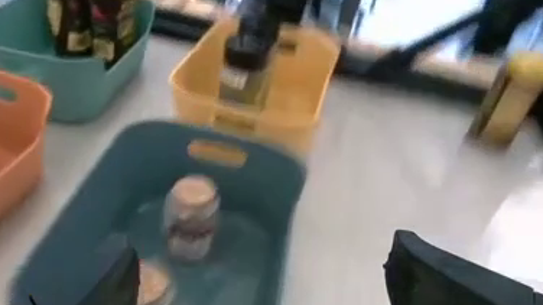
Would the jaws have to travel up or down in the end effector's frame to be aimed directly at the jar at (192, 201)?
Down.
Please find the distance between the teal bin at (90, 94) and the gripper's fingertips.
Around 15.5 inches.
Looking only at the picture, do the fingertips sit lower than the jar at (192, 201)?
Yes.
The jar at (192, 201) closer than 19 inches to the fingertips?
Yes.
